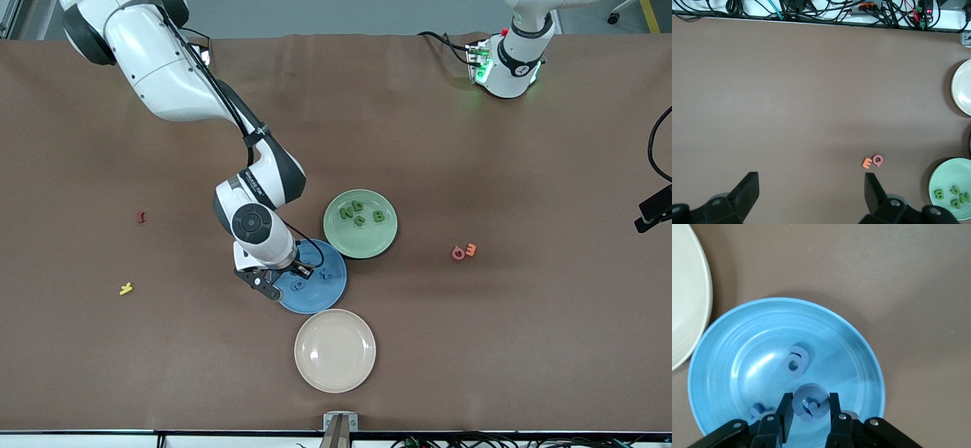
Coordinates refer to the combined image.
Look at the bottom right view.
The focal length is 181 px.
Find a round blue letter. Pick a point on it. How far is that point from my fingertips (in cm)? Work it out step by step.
Where the fingertips would meet: at (810, 402), depth ≈ 16.4 cm
Round blue letter: at (809, 403), depth ≈ 14.1 cm
Forward = object depth − fingertip depth = 14.1 − 16.4 = -2.3 cm
Right of the fingertips ≈ 0.1 cm
Down from the fingertips ≈ -0.8 cm
Straight-line distance = √(forward² + right² + down²) = √((-2.3)² + 0.1² + (-0.8)²) = 2.4 cm
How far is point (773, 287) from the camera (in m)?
0.189
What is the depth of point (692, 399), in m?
0.189
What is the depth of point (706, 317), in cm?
17.1
